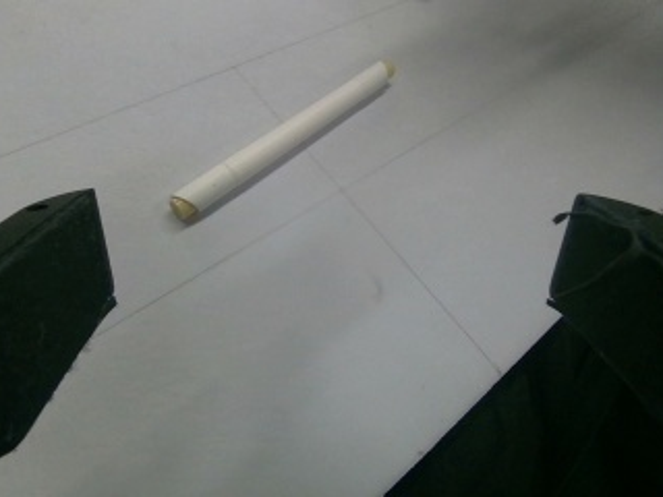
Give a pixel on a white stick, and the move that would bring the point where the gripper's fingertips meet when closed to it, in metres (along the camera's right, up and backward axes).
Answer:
(280, 141), offset (-0.021, 0.046, -0.104)

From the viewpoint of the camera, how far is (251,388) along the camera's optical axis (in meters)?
0.166

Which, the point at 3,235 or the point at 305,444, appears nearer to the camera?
the point at 3,235

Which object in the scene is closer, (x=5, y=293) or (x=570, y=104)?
(x=5, y=293)

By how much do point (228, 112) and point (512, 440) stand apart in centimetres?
19.5

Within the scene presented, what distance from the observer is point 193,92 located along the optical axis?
22.3cm

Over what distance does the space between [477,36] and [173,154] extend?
0.214 meters

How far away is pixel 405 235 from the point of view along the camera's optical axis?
0.214 meters

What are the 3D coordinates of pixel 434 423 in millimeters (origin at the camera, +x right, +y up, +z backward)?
(40, -68, -177)

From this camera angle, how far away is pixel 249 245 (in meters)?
0.192

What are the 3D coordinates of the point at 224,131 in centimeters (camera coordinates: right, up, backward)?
(-5.2, 5.7, -21.7)

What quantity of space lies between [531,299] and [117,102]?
0.714 ft

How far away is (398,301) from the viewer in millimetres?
198

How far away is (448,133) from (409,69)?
0.162ft

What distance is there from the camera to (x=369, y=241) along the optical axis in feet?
0.681

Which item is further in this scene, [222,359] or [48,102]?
[48,102]

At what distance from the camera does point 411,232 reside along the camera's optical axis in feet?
0.708

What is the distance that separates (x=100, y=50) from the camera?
0.222m
